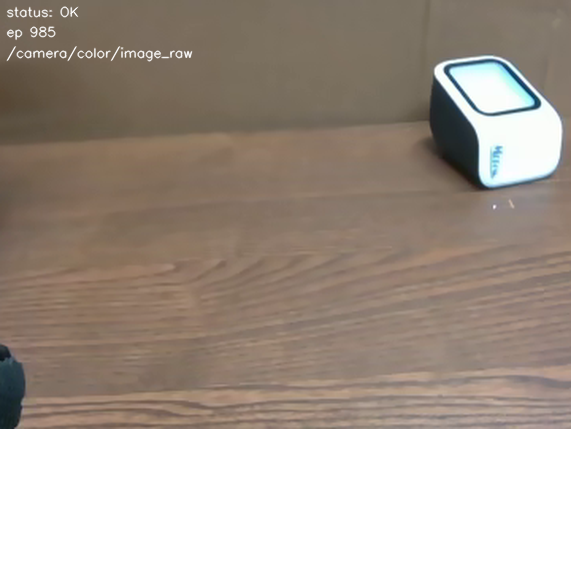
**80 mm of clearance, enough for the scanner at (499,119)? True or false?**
False.

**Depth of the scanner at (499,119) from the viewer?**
About 463 mm.

